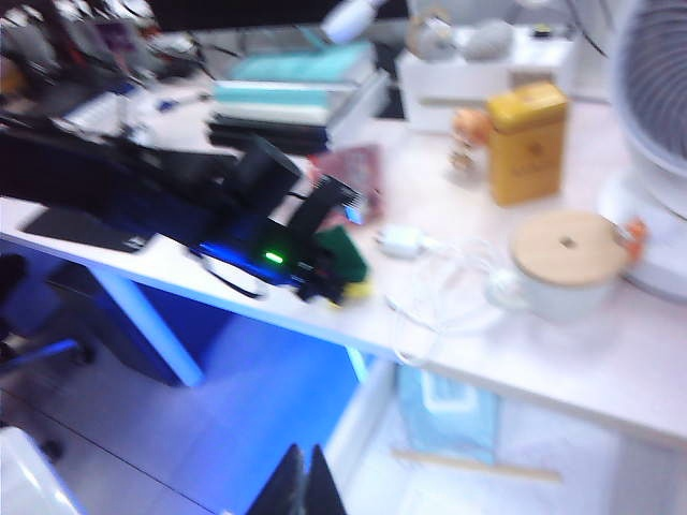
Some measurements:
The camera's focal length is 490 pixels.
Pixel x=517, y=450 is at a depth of 58.3 cm.
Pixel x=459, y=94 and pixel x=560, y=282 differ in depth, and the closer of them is pixel x=560, y=282.
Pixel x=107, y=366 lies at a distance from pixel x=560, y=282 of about 158.9 cm.
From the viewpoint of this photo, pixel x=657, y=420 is 41.5 cm away.
